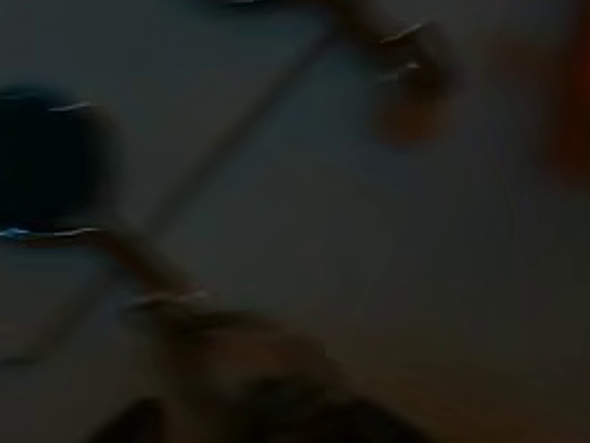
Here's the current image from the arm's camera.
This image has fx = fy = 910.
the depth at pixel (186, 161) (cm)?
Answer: About 11.5 cm
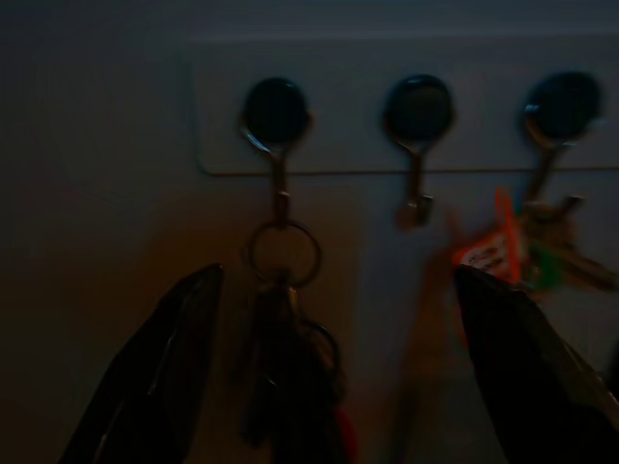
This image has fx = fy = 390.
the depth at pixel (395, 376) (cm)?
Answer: About 12.8 cm
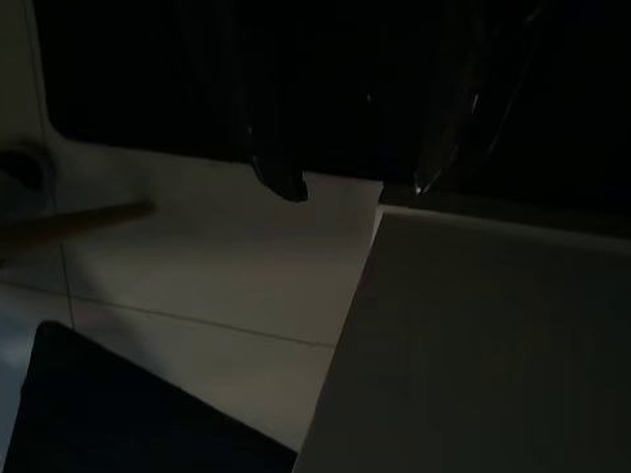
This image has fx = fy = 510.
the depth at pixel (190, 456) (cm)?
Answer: About 97.0 cm
